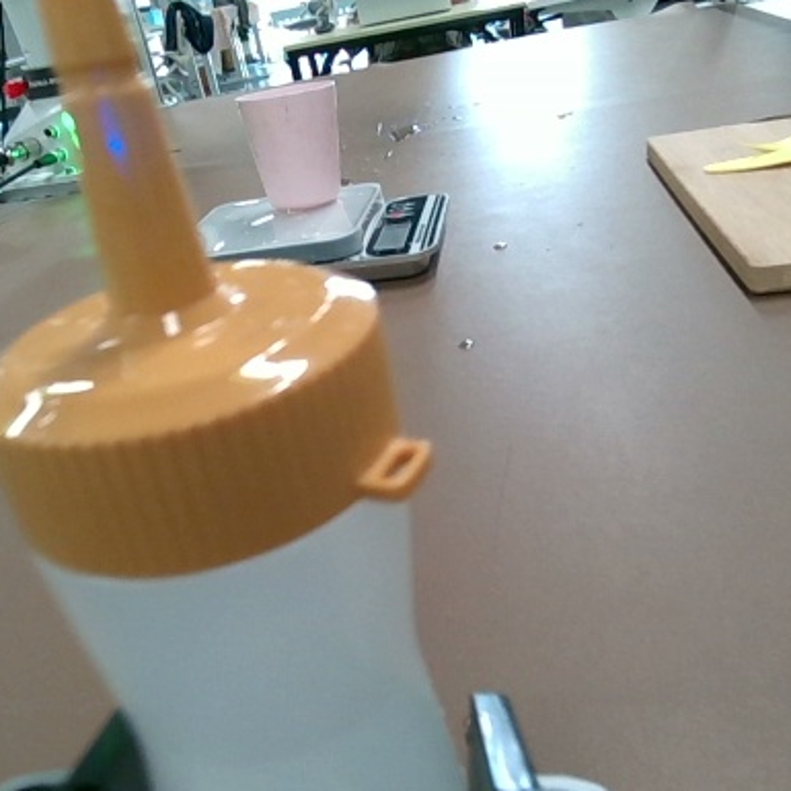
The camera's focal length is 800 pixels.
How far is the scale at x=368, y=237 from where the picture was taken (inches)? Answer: About 22.9 in.
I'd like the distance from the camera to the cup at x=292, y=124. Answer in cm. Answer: About 57.2 cm.
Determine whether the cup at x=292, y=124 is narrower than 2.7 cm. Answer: No.
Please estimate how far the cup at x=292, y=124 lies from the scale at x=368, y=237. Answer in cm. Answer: About 9.7 cm.
